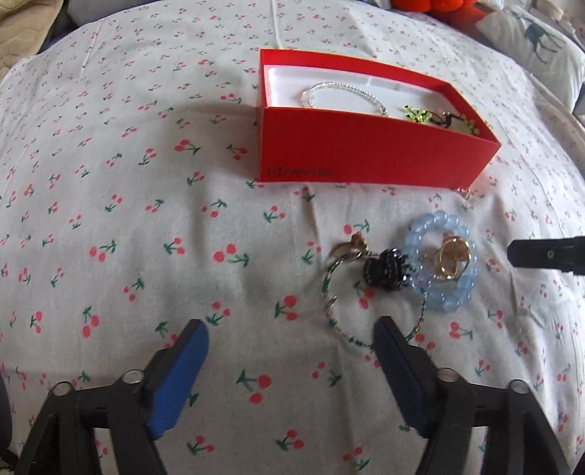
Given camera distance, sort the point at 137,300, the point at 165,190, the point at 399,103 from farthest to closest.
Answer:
the point at 399,103, the point at 165,190, the point at 137,300

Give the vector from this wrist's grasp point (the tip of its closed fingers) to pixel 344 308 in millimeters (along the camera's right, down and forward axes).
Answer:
(27, -2, 5)

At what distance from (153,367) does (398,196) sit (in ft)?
0.573

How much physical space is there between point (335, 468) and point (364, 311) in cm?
8.2

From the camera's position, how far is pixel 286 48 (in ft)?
0.878

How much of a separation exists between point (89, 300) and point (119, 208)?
0.201 ft

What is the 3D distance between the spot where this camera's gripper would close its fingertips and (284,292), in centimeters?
1.3

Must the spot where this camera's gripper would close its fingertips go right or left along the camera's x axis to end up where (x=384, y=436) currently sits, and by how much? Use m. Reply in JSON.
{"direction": "right", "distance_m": 0.044}

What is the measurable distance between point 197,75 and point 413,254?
25.7 cm

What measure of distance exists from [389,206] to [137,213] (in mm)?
162

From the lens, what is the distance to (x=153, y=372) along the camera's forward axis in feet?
0.238

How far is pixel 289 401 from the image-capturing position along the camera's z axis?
0.107m

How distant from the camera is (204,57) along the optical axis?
241 millimetres

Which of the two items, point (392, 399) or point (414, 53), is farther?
point (414, 53)

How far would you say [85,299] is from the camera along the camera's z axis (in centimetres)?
11.7

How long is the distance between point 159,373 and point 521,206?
11.93 inches

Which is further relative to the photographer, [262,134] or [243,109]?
[243,109]

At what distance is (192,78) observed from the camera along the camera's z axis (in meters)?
0.220

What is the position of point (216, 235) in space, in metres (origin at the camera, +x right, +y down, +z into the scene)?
(-0.042, -0.006, 0.145)

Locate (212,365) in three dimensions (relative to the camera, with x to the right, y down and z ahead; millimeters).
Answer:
(-38, 56, 113)

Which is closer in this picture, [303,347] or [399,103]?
[303,347]

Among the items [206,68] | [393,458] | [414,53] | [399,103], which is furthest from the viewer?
[414,53]

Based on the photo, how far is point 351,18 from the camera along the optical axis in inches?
12.17

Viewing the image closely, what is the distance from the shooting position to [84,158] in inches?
6.36

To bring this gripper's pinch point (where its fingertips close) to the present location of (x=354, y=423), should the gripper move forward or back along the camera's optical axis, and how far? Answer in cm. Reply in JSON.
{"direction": "back", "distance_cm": 2.8}

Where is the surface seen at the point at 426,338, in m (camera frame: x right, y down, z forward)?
(0.074, 0.051, 0.130)

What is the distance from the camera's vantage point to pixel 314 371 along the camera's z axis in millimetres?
116
